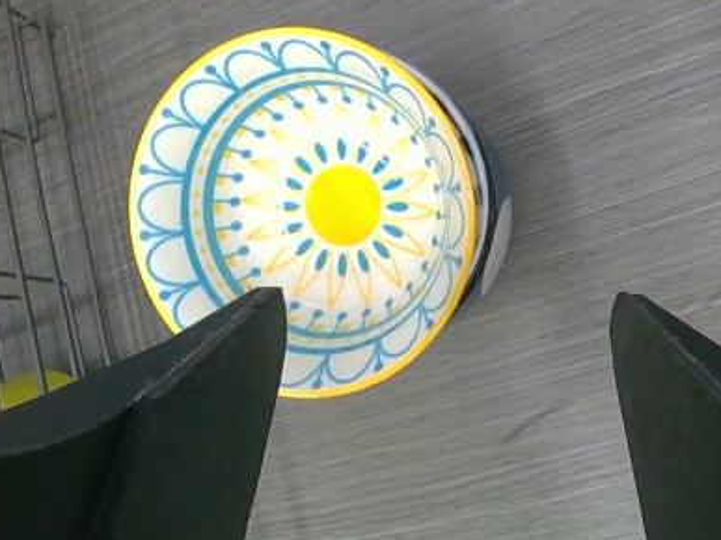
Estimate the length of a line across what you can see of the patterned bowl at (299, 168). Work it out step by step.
Physical size ≈ 12.2 cm
Edges: (151, 115), (459, 297)
Size in pixels = √((459 − 151)² + (297 − 115)²) = 358 px
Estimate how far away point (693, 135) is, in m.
0.31
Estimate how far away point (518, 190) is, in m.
0.34
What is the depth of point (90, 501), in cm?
7.3
